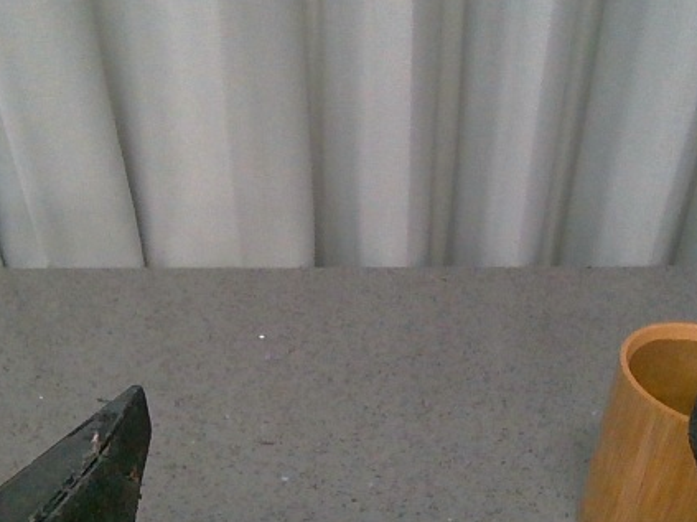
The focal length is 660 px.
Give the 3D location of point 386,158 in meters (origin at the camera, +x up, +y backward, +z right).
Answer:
(0.095, -0.607, 0.035)

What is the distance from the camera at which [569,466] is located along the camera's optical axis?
43.6cm

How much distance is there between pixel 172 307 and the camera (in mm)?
596

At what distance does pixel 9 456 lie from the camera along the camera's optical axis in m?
0.449

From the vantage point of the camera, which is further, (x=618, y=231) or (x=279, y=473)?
(x=618, y=231)

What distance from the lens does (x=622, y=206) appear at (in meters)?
0.643

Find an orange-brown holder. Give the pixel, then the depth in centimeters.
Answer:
(674, 470), 31.5 centimeters

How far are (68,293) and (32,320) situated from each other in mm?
44

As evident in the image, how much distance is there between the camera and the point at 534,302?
60.2 centimetres

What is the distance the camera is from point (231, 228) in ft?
2.067

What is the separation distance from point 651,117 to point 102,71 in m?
0.491

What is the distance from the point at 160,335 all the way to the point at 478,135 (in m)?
0.342

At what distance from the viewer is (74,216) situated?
0.618 meters

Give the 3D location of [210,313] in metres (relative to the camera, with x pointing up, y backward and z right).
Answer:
(-0.047, -0.586, -0.123)

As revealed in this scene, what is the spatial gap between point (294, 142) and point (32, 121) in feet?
0.740

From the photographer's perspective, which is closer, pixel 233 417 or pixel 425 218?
pixel 233 417

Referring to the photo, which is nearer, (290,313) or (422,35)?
(422,35)

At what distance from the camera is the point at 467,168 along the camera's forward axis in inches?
25.17
